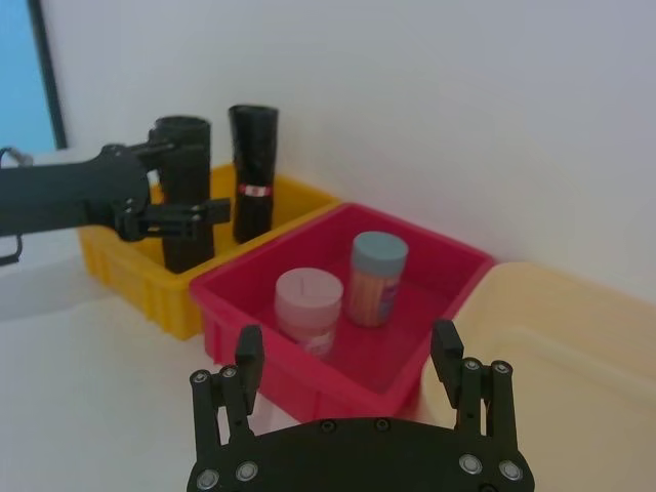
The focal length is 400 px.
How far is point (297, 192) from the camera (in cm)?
51.9
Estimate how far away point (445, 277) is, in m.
0.422
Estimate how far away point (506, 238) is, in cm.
39.9
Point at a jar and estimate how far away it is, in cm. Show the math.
Location: (379, 253)
Opposite edges: (363, 325), (383, 232)
Span in the image = √((383 − 363)² + (325 − 232)²) = 95 px
True span ≈ 8.9 cm
Depth = focal length × true span ÷ span in the image = 400 × 8.9 ÷ 95 = 37.5 cm
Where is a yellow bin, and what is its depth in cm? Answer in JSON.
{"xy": [130, 267], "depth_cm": 32.5}
